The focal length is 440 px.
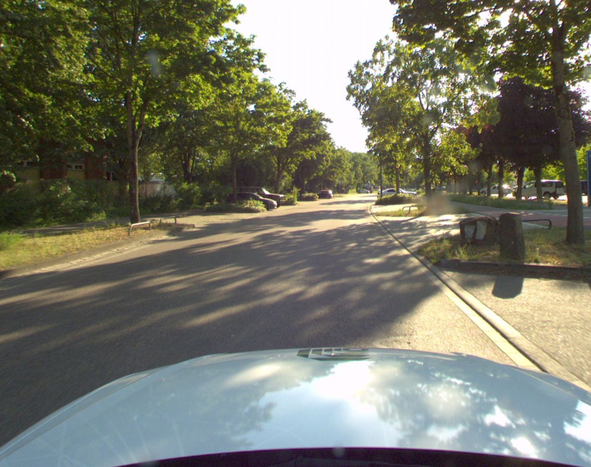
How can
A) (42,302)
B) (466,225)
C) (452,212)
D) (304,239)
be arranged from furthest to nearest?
1. (452,212)
2. (304,239)
3. (466,225)
4. (42,302)

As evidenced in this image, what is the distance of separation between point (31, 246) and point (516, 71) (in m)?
13.5

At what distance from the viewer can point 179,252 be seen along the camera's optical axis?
11.3 metres

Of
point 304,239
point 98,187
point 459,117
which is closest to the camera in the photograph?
point 304,239

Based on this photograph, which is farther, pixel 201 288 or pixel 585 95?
pixel 585 95

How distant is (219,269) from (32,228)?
46.9ft

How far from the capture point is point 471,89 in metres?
20.1

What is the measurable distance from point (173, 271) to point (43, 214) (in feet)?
48.9

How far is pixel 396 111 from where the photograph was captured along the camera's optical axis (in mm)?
20644

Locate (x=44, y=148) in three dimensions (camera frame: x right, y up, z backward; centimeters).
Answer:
(-1544, 532, -2798)

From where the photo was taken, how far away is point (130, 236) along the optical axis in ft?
46.7

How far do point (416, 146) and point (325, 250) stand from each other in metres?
13.6

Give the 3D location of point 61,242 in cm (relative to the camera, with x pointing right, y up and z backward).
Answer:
(-657, -20, -1310)

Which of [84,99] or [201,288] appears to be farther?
[84,99]

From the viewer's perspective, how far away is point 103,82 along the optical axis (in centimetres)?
1945

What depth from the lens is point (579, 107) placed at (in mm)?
28034

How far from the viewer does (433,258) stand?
863cm

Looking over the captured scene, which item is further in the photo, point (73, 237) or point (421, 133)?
point (421, 133)

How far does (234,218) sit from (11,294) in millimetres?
17440

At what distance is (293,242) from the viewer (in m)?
12.1

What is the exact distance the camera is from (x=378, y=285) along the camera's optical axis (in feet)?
22.1

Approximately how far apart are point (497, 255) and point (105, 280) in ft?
23.0

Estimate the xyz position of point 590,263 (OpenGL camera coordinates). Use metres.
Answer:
(4.64, -0.47, -6.64)
